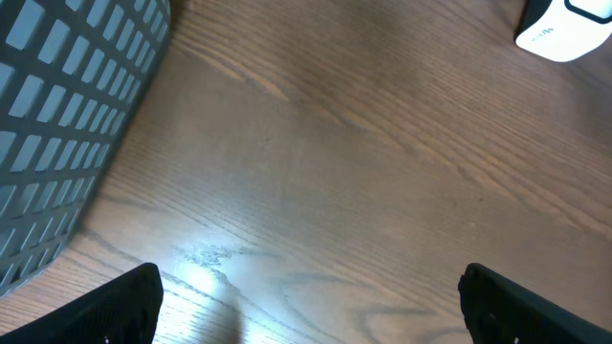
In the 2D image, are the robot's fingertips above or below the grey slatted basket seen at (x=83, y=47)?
below
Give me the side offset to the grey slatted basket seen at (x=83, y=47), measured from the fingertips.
156 millimeters to the left
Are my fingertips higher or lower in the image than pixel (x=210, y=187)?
lower
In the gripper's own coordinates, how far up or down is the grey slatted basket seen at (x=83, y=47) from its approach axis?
57 millimeters up
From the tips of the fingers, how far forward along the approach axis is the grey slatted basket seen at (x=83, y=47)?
159 millimeters
